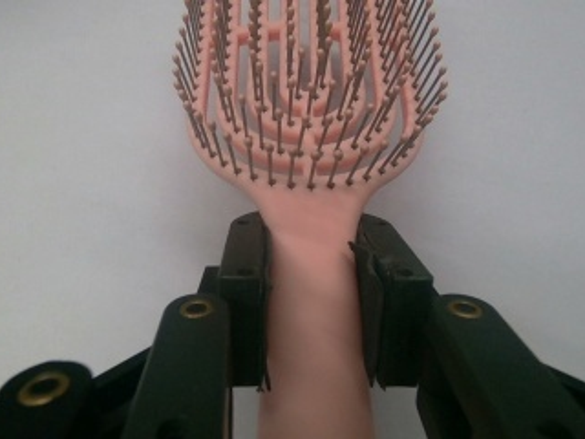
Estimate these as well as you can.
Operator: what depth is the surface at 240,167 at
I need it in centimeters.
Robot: 9.5 cm.
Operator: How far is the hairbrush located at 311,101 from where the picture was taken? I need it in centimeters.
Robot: 9.2 cm.
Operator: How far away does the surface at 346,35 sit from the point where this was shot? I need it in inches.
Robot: 3.8 in.
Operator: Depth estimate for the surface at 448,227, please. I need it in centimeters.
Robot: 13.5 cm.
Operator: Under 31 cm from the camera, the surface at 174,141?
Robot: Yes.
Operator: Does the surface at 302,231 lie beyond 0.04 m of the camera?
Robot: Yes.
